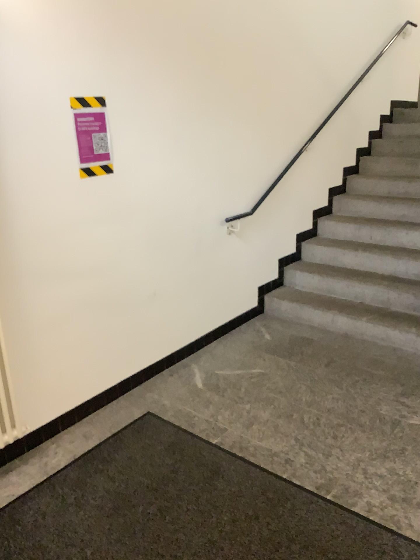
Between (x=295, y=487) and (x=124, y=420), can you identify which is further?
(x=124, y=420)

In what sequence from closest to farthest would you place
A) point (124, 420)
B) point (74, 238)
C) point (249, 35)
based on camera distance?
point (74, 238) → point (124, 420) → point (249, 35)

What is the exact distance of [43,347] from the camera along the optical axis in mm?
2293

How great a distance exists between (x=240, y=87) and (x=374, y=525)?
264 cm

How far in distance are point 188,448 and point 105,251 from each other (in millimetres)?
1090

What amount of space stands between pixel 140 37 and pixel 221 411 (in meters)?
2.03

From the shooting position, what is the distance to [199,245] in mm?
3129

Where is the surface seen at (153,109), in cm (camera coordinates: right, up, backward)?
(-31, 91, -259)

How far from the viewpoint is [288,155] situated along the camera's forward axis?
3.82m

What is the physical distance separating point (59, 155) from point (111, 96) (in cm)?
43

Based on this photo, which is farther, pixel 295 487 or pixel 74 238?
pixel 74 238

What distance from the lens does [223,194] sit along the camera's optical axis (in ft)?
10.6

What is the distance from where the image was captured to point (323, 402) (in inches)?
103

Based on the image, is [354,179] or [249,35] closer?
[249,35]

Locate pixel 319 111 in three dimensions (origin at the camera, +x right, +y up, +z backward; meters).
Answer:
(0.97, 1.43, -4.13)

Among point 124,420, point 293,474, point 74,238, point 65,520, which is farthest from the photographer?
point 124,420

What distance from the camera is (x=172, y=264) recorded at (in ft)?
9.69

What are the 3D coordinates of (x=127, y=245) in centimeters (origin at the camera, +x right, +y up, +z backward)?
(-46, 16, -262)

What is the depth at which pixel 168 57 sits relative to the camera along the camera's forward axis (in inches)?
103

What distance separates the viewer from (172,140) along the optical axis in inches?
109

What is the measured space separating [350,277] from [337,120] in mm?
1492

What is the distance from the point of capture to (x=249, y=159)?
3.40 meters

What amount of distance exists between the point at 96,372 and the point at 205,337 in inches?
38.0
